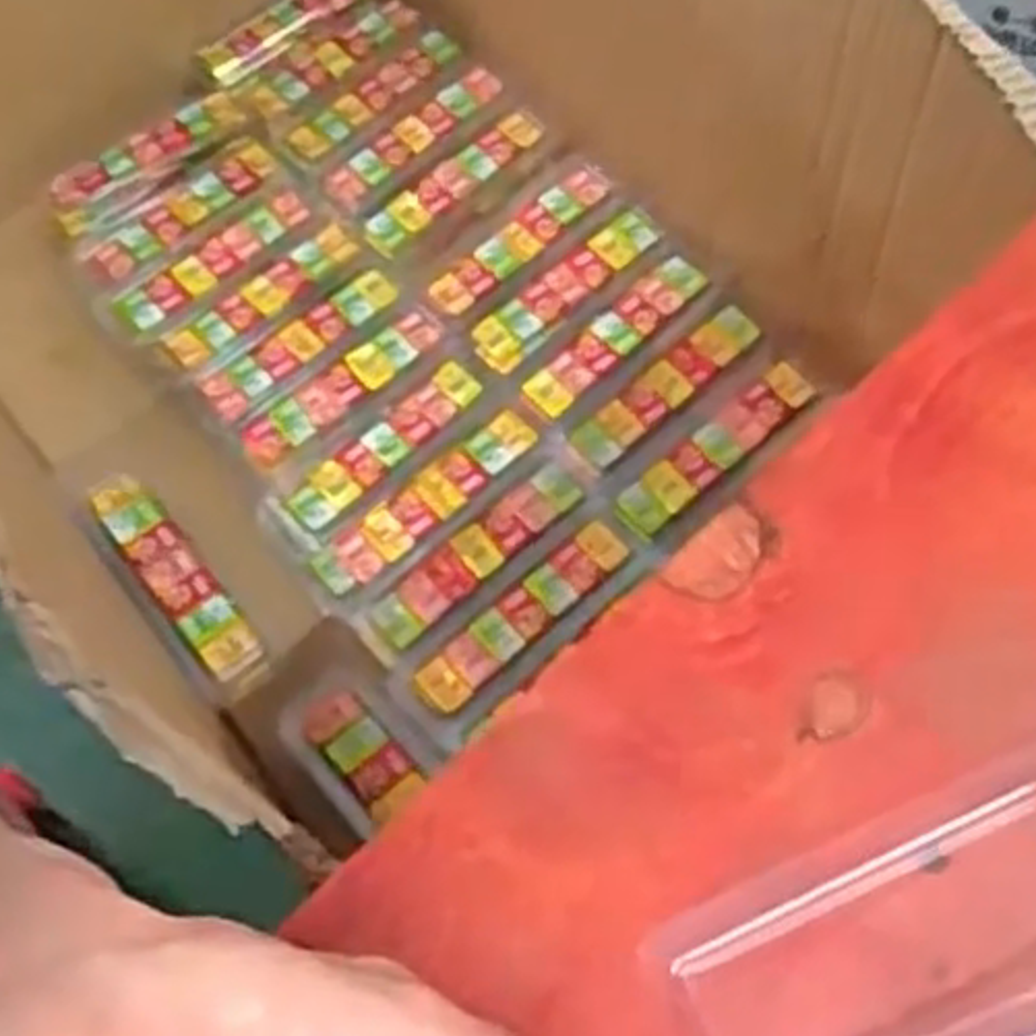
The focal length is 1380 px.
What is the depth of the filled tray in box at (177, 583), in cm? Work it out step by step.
Edges: (104, 484), (247, 679)
True size ~ 12.3 cm
Apparent size = sqrt((247 - 104)**2 + (679 - 484)**2) = 242 px
Distance from the camera = focal length * true size / apparent size = 1380 * 12.3 / 242 = 70.1 cm
